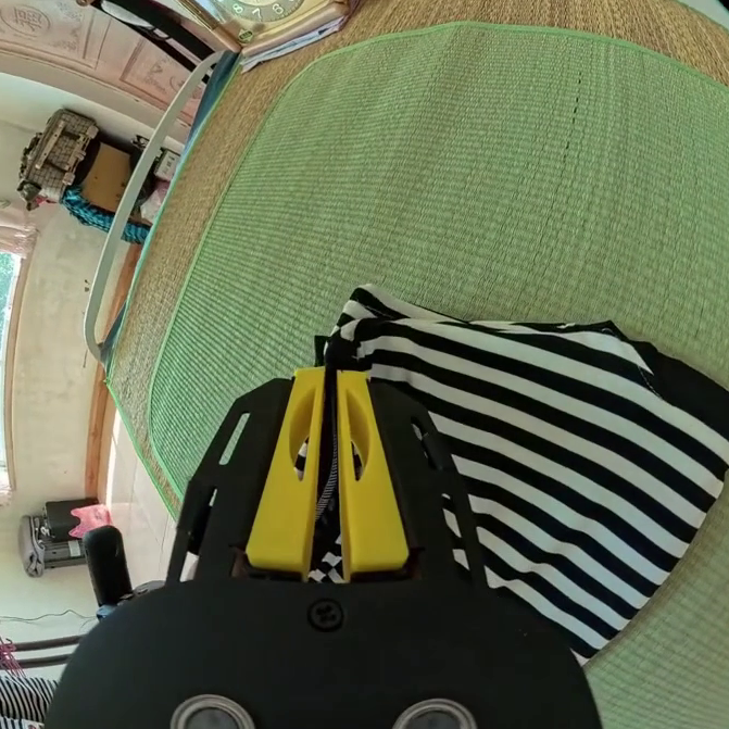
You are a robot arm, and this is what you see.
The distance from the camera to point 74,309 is 170.4cm.
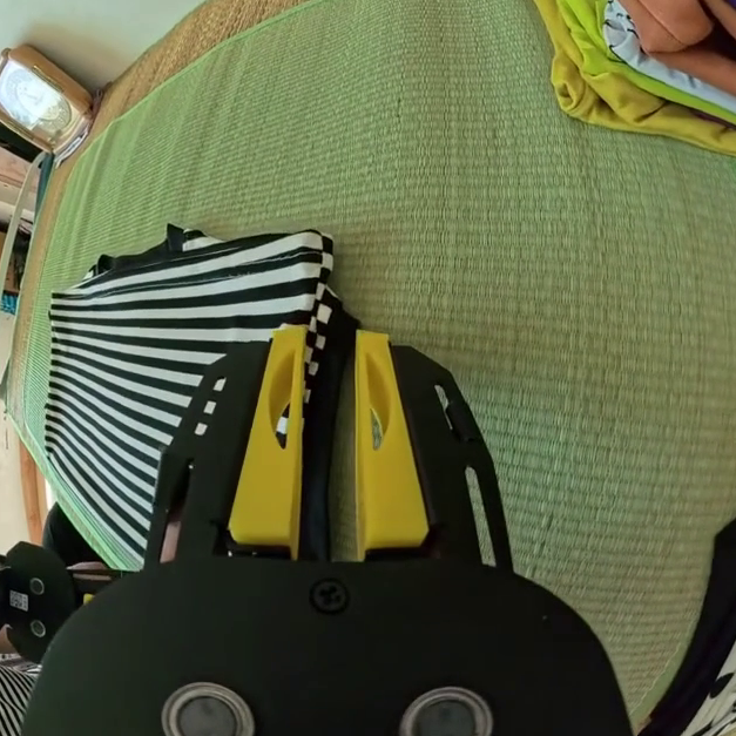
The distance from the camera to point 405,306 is 18.4cm.
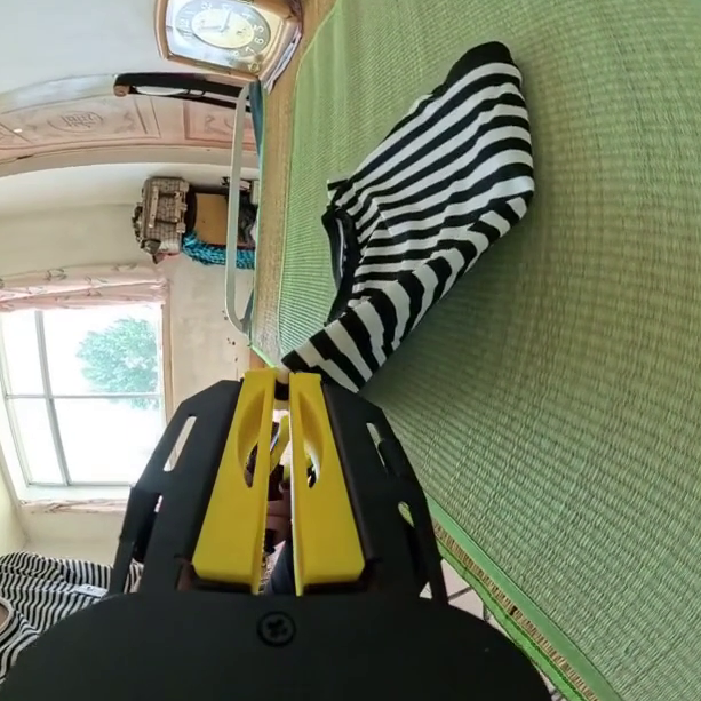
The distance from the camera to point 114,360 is 259.0cm.
